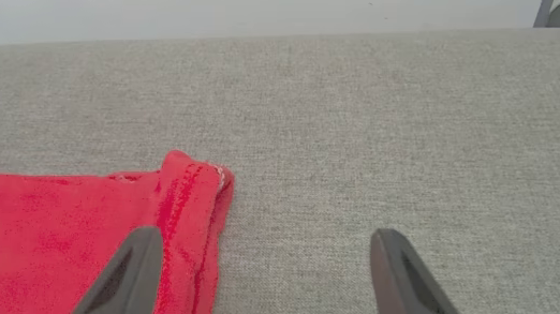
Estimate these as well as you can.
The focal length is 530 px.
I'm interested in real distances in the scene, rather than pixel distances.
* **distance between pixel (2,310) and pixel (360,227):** 5.4in
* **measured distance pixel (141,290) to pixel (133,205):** 5.1in
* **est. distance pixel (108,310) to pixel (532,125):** 9.0in
